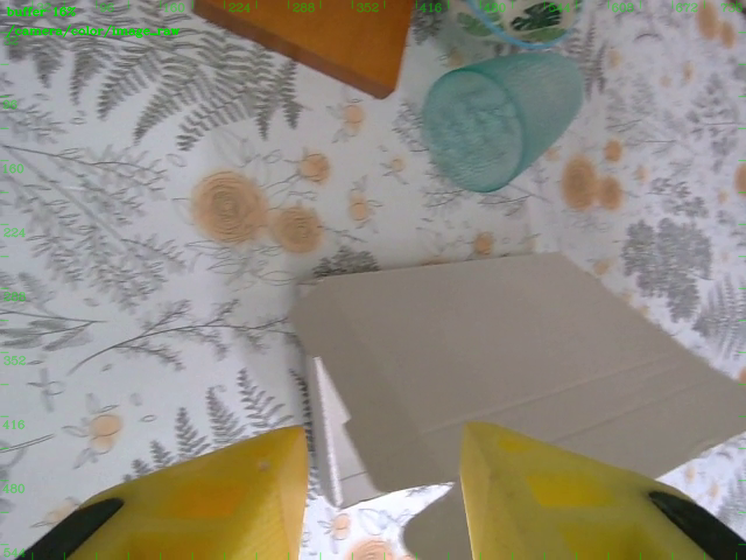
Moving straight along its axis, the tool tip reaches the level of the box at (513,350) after 0.126 m.
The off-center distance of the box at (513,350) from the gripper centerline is 0.068 m to the right.
